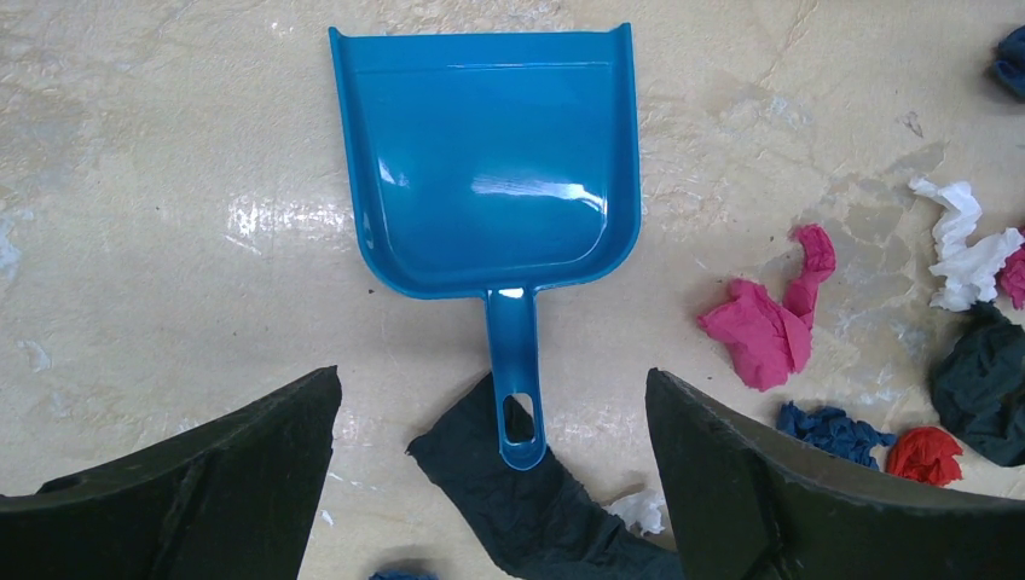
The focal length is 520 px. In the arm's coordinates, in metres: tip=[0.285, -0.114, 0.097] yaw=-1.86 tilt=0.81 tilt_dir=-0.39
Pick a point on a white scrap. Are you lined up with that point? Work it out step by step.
White scrap: pixel (970, 266)
Going straight down, the gripper lands at: (480, 341)
Offset right in the image ≈ 0.230 m
Offset up in the image ≈ 0.035 m
Image right, in the arm's axes = (cos(yaw), sin(yaw)) = (cos(-1.86), sin(-1.86)) = (-0.285, -0.958)
Image up, in the arm's axes = (-sin(yaw), cos(yaw)) = (0.958, -0.285)
Move = offset right · image right + offset up · image up = 0.230 · (-0.285, -0.958) + 0.035 · (0.958, -0.285) = (-0.032, -0.230) m
Goal = tip + move = (0.285, -0.114) + (-0.032, -0.230) = (0.253, -0.344) m
Distance to move = √((-0.032)² + (-0.230)²) = 0.232 m
Lined up (within 0.02 m)? 0.232 ≥ 0.02, so no
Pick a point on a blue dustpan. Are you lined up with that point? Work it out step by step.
Blue dustpan: pixel (488, 117)
Going straight down, the gripper lands at: (480, 341)
Offset right in the image ≈ 0.003 m
Offset up in the image ≈ 0.098 m
Image right, in the arm's axes = (cos(yaw), sin(yaw)) = (cos(-1.86), sin(-1.86)) = (-0.285, -0.958)
Image up, in the arm's axes = (-sin(yaw), cos(yaw)) = (0.958, -0.285)
Move = offset right · image right + offset up · image up = 0.003 · (-0.285, -0.958) + 0.098 · (0.958, -0.285) = (0.093, -0.031) m
Goal = tip + move = (0.285, -0.114) + (0.093, -0.031) = (0.378, -0.145) m
Distance to move = √(0.093² + (-0.031)²) = 0.098 m
Lined up (within 0.02 m)? 0.098 ≥ 0.02, so no
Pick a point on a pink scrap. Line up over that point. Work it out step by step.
Pink scrap: pixel (763, 329)
Going straight down, the gripper lands at: (480, 341)
Offset right in the image ≈ 0.123 m
Offset up in the image ≈ 0.006 m
Image right, in the arm's axes = (cos(yaw), sin(yaw)) = (cos(-1.86), sin(-1.86)) = (-0.285, -0.958)
Image up, in the arm's axes = (-sin(yaw), cos(yaw)) = (0.958, -0.285)
Move = offset right · image right + offset up · image up = 0.123 · (-0.285, -0.958) + 0.006 · (0.958, -0.285) = (-0.029, -0.120) m
Goal = tip + move = (0.285, -0.114) + (-0.029, -0.120) = (0.256, -0.234) m
Distance to move = √((-0.029)² + (-0.120)²) = 0.123 m
Already lined up (within 0.02 m)? 0.123 ≥ 0.02, so no
